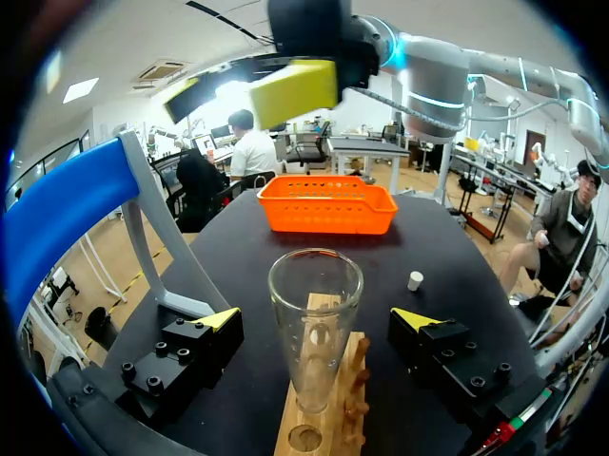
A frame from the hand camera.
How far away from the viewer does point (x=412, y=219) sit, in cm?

About 48 centimetres from the camera.

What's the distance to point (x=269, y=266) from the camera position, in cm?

Roughly 36 centimetres.

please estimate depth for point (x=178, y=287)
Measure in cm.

It's roughly 31 centimetres from the lens.

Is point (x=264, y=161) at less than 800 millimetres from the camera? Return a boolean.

False

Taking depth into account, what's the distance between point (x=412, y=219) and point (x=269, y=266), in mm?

I'd say 373 millimetres.

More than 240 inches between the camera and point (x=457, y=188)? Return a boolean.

False

